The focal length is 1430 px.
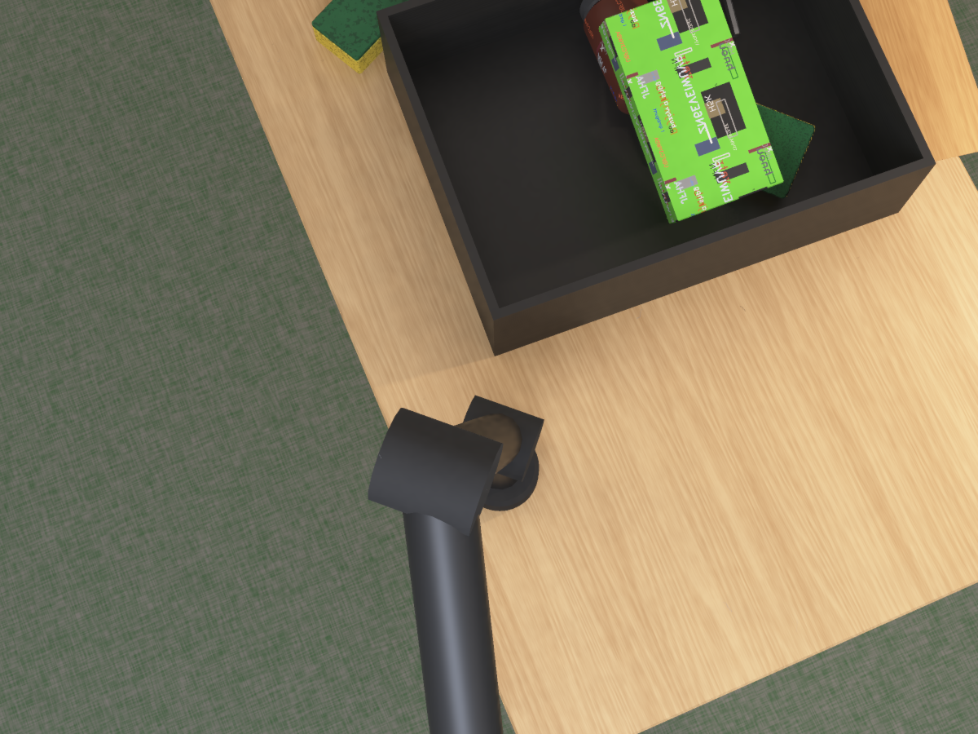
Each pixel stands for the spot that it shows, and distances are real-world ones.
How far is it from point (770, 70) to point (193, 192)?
0.946 metres

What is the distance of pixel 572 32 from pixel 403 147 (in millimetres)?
199

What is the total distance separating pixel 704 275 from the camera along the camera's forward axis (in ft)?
4.230

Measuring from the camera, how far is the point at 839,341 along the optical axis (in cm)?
129.8

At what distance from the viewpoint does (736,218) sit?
132.3 centimetres

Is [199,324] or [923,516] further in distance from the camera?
[199,324]

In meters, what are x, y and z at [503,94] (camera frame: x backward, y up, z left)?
(-1.356, 0.259, -0.014)

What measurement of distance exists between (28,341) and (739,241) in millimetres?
1126

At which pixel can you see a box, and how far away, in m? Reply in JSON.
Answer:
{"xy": [689, 104], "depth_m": 1.224}

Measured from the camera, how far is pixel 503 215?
1.327 metres

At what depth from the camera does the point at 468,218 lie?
1326mm

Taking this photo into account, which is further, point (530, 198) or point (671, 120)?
point (530, 198)

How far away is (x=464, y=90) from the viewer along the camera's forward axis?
135.8 cm

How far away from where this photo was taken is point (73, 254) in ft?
6.531

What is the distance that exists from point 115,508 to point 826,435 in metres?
1.025

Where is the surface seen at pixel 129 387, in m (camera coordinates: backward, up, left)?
(-1.943, -0.028, 0.490)

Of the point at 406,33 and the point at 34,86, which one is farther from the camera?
the point at 34,86

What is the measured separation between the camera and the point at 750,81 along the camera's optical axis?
1356 millimetres
